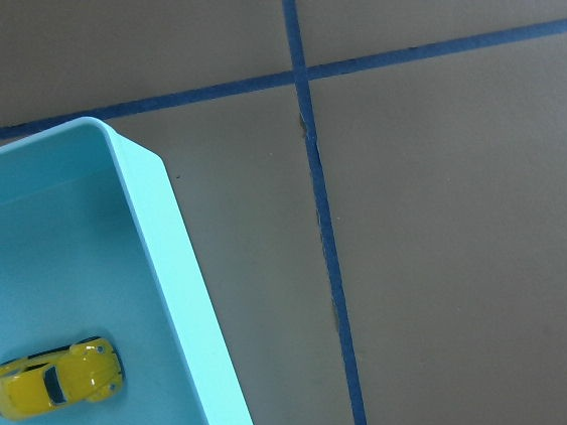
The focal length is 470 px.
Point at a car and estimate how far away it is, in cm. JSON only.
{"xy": [61, 379], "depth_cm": 35.1}
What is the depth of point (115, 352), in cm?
37.9
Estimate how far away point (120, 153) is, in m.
0.270
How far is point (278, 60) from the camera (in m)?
0.358
